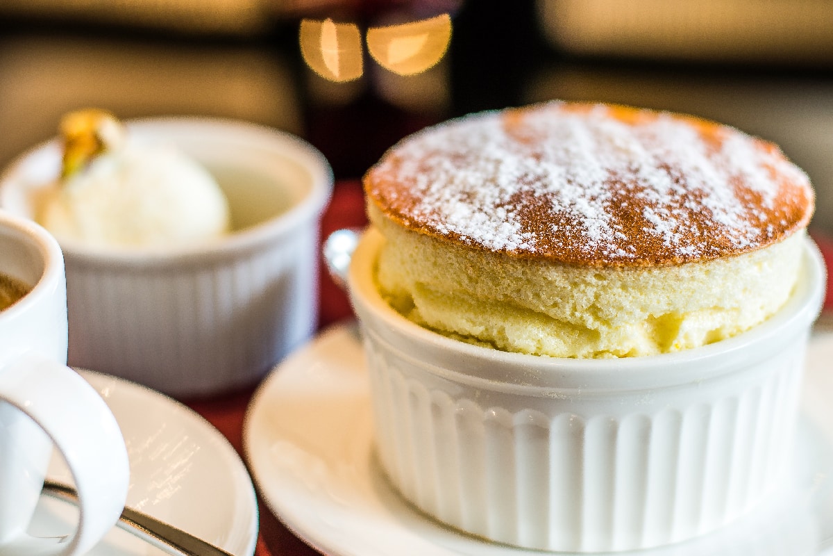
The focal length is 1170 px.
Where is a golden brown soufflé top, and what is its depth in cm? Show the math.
Pixel: (594, 185)
Edges: (364, 178), (811, 195)
Size in pixels = √((811 - 364)² + (195 - 178)²) = 447 px
Real size ≈ 9.1 cm
Depth = focal length × real size / size in pixels = 1170 × 9.1 / 447 = 23.8 cm
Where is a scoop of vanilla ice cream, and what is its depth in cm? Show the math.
Pixel: (137, 201)
Edges: (41, 204), (225, 197)
Size in pixels = √((225 - 41)² + (204 - 197)²) = 184 px
Real size ≈ 4.8 cm
Depth = focal length × real size / size in pixels = 1170 × 4.8 / 184 = 30.5 cm
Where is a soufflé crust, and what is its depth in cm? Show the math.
Pixel: (587, 229)
Edges: (374, 225), (804, 232)
Size in pixels = √((804 - 374)² + (232 - 225)²) = 430 px
Real size ≈ 8.4 cm
Depth = focal length × real size / size in pixels = 1170 × 8.4 / 430 = 22.9 cm
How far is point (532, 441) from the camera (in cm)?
22.5
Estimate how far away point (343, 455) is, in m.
0.258
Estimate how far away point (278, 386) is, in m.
0.275
